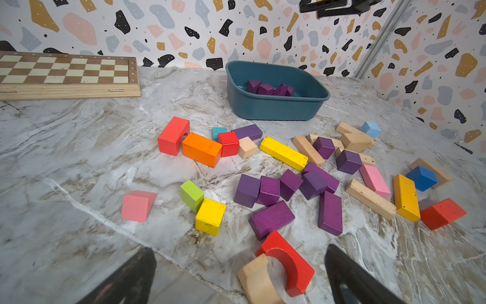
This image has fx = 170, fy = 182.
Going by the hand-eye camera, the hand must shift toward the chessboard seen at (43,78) up.
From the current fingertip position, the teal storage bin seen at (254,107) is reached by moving 2.9 cm to the right, 1.4 cm up and 30.4 cm forward.
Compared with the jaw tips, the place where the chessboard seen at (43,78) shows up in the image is higher.
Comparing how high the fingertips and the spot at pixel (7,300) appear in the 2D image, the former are higher.
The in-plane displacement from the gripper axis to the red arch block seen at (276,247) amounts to 3.9 cm to the right and 8.1 cm down.
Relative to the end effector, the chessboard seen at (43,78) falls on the left.
